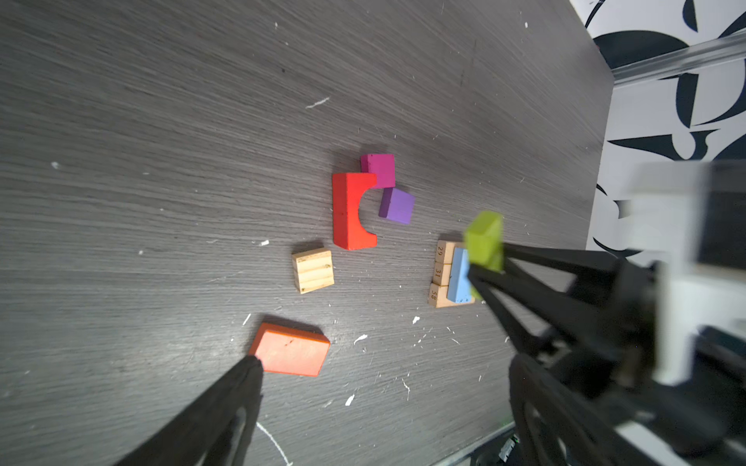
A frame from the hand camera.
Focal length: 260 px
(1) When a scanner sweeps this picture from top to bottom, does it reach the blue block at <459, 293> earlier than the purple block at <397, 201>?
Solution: no
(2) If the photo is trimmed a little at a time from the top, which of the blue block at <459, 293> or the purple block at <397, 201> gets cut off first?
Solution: the purple block
